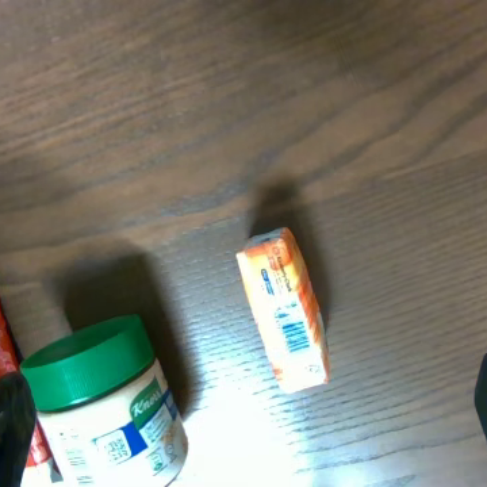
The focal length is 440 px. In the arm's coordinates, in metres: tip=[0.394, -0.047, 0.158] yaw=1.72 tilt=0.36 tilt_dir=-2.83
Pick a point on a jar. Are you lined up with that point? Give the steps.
Jar: at (107, 411)
Where the gripper would land: (259, 297)
Error right in the picture ≈ -0.071 m
Error up in the picture ≈ -0.055 m
Picture right, in the arm's axes = (cos(yaw), sin(yaw)) = (cos(1.72), sin(1.72)) = (-0.149, 0.989)
Picture up, in the arm's axes = (-sin(yaw), cos(yaw)) = (-0.989, -0.149)
Move = error right · picture right + error up · picture up = -0.071 · (-0.149, 0.989) + (-0.055) · (-0.989, -0.149) = (0.065, -0.062) m
Goal = tip + move = (0.394, -0.047) + (0.065, -0.062) = (0.459, -0.109) m
Length of the move = √(0.065² + (-0.062)²) = 0.090 m
Lined up (within 0.02 m)? 0.090 ≥ 0.02, so no
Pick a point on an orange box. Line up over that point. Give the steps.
Orange box: at (276, 282)
Where the gripper would land: (259, 297)
Error right in the picture ≈ 0.008 m
Error up in the picture ≈ 0.008 m
Picture right, in the arm's axes = (cos(yaw), sin(yaw)) = (cos(1.72), sin(1.72)) = (-0.149, 0.989)
Picture up, in the arm's axes = (-sin(yaw), cos(yaw)) = (-0.989, -0.149)
Move = error right · picture right + error up · picture up = 0.008 · (-0.149, 0.989) + 0.008 · (-0.989, -0.149) = (-0.009, 0.007) m
Goal = tip + move = (0.394, -0.047) + (-0.009, 0.007) = (0.385, -0.040) m
Length of the move = √((-0.009)² + 0.007²) = 0.011 m
Lined up before moving (within 0.02 m)? 0.011 < 0.02, so yes
